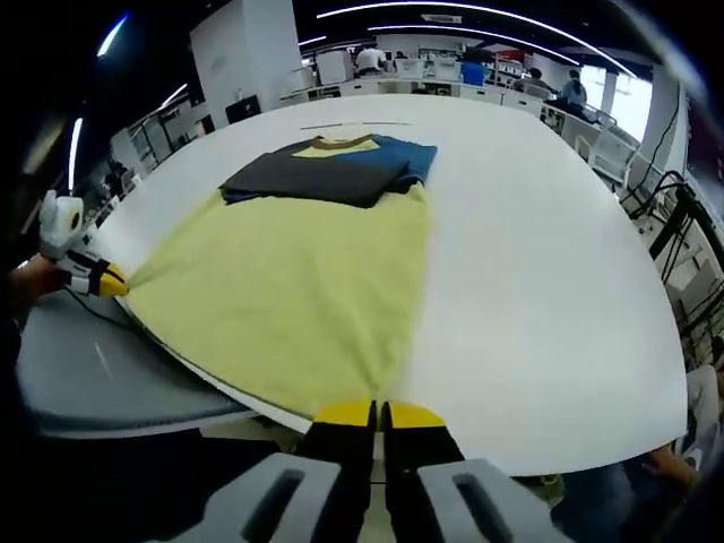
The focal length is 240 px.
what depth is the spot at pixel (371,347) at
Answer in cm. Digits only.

13.6

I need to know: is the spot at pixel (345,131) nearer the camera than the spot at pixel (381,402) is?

No.

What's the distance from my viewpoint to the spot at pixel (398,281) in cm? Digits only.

16.6

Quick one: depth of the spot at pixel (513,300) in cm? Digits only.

15.4

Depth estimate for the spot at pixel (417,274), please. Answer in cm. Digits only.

17.1

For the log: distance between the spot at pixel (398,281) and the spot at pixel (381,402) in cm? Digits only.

8.3

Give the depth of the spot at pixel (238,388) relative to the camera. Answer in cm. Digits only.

12.6

